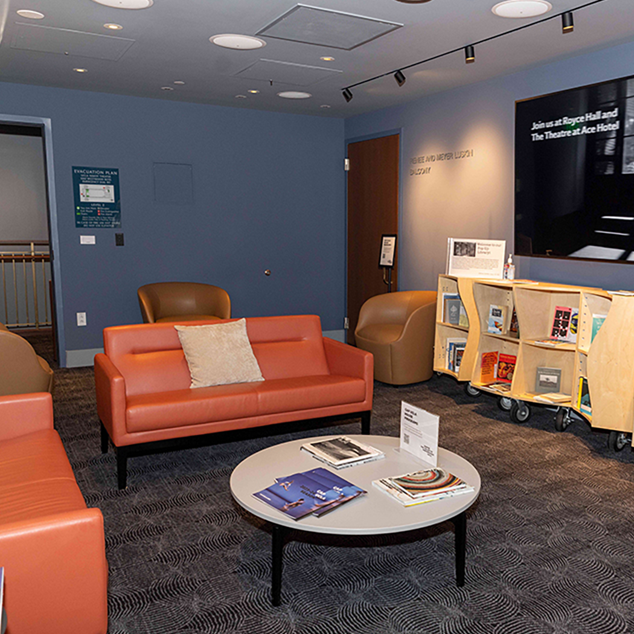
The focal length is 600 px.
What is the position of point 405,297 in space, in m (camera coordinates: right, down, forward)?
(0.87, -0.19, 5.96)

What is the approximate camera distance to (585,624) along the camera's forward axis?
223 centimetres

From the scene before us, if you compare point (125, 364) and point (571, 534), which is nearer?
point (571, 534)

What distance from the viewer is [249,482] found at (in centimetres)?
257

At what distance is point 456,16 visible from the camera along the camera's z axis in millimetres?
3907

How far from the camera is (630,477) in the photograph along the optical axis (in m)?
3.58

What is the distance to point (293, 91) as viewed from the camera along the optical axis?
6.15 metres

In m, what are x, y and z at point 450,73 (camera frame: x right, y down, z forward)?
(1.18, -2.16, 5.35)

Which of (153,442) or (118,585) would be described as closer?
(118,585)

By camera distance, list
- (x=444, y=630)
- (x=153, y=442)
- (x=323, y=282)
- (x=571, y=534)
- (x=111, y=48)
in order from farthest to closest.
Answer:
(x=323, y=282) > (x=111, y=48) > (x=153, y=442) > (x=571, y=534) > (x=444, y=630)

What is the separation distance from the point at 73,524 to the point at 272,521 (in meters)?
0.71

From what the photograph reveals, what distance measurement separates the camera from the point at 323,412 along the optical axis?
13.1 ft

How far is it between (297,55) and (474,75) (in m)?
1.67

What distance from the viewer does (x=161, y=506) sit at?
320 centimetres

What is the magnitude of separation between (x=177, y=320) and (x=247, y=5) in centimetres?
333

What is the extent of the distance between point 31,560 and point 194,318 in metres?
4.46

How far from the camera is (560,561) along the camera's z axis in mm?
2661

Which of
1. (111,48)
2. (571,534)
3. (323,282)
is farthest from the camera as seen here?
(323,282)

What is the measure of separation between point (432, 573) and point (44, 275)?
26.3 ft

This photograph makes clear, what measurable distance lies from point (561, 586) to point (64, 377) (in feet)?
16.5

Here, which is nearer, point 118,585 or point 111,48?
point 118,585

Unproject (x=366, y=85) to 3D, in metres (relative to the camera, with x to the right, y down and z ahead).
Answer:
(0.48, -2.24, 5.84)

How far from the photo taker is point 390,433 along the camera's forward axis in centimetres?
434
